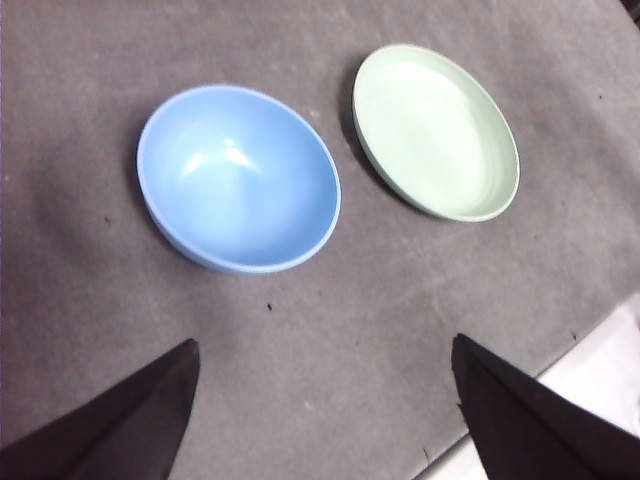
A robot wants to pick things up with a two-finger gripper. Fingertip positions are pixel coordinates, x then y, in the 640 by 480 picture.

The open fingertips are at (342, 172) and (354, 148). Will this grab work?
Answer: No

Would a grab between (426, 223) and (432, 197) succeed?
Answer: Yes

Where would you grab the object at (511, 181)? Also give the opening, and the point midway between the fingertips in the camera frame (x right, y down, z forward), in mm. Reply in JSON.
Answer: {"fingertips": [[402, 218], [406, 157]], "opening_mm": 70, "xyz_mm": [73, -51, 430]}

